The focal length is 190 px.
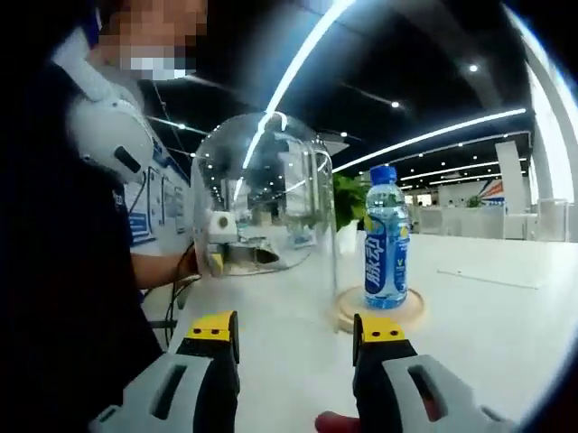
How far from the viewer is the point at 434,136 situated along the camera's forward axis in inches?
122.30

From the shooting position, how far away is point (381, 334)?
7.3cm

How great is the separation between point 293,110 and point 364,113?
50.88 inches

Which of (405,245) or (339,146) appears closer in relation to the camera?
(405,245)

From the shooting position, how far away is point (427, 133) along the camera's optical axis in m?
3.056

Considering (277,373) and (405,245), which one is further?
(405,245)

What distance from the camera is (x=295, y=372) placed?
6.07 inches

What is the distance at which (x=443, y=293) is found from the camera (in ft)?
0.857

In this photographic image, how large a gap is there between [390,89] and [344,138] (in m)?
1.758

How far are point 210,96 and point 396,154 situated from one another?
4.439m

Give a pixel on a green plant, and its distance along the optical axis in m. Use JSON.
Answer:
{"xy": [348, 198], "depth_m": 0.648}

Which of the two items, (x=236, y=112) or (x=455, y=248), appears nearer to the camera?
(x=455, y=248)

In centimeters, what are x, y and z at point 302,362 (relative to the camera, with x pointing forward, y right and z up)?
(17.1, 0.7, -15.8)

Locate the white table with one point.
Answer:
(506, 325)

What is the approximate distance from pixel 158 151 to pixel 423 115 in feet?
16.309

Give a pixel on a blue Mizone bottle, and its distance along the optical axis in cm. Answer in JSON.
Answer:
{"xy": [386, 244], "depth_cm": 23.3}

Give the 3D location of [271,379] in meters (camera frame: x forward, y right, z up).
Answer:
(0.143, -0.025, -0.162)

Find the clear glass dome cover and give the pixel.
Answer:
[262,203]

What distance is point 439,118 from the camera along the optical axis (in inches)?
98.07

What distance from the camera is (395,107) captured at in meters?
2.610

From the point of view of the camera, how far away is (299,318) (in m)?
0.276
